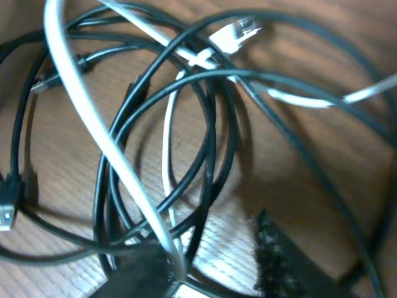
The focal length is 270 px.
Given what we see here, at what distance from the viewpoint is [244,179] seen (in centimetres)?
14.3

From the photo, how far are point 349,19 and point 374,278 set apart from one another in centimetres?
13.0

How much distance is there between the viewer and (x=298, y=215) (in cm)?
13.3

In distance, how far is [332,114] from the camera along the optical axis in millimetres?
136

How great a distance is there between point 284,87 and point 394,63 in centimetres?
5.5

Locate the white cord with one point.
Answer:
[93,124]

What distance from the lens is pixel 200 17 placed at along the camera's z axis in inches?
6.46

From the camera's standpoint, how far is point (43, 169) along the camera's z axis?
0.583 feet

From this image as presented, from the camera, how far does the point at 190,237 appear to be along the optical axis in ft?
0.461

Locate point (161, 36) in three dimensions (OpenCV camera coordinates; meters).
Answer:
(-0.022, -0.068, 0.163)

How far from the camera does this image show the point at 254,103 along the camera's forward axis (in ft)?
0.483

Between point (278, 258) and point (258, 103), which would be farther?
point (258, 103)

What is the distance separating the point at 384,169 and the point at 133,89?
135mm

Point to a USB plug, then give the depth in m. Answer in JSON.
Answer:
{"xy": [3, 210], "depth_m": 0.172}

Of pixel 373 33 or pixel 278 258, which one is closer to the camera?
pixel 278 258

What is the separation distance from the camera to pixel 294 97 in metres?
0.140

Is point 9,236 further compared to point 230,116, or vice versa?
point 9,236

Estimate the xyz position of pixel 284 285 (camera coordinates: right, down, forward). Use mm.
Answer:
(21, 34, 65)

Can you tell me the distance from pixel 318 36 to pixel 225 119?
68mm
